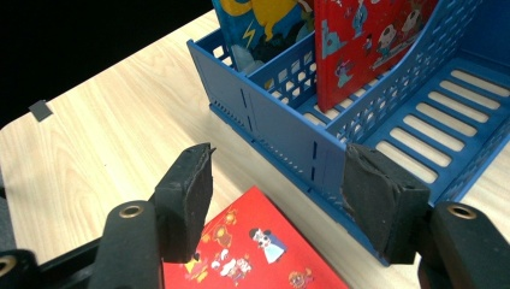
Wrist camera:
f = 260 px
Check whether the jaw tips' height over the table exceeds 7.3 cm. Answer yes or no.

yes

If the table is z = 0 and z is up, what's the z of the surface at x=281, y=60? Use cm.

Its height is 8.3 cm.

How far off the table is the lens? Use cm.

The camera is at 23.5 cm.

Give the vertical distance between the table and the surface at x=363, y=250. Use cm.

Its height is 0.0 cm.

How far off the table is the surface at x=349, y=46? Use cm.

Its height is 7.0 cm.

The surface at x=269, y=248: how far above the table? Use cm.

Its height is 2.8 cm.

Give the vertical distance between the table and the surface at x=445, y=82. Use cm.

It's 0.0 cm up.

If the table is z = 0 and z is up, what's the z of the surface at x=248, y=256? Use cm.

It's 2.7 cm up.

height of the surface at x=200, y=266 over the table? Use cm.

Its height is 2.5 cm.

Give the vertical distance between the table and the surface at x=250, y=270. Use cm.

Its height is 2.7 cm.

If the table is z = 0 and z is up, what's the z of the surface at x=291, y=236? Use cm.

Its height is 2.8 cm.

